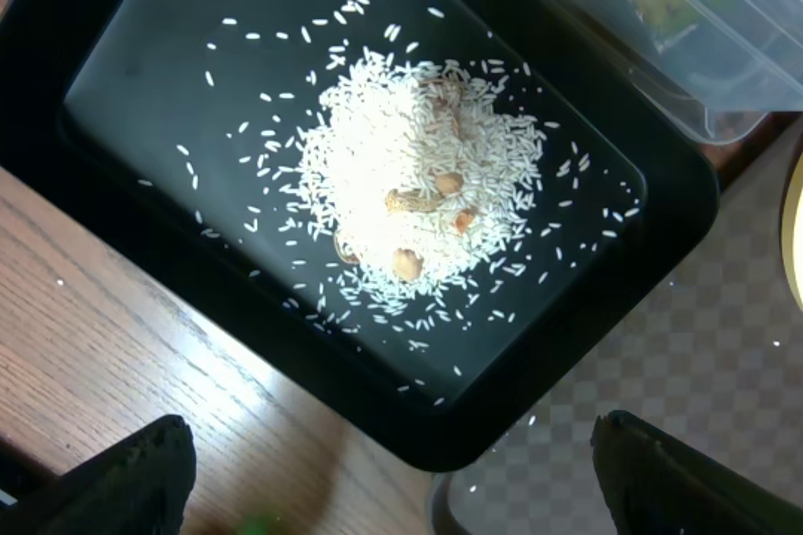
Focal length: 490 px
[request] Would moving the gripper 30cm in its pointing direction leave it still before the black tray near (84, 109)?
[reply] No
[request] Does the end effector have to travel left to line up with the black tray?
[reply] Yes
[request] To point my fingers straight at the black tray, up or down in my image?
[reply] Up
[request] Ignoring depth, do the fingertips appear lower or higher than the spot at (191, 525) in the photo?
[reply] Higher
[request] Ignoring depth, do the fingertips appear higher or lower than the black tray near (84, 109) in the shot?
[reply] Lower
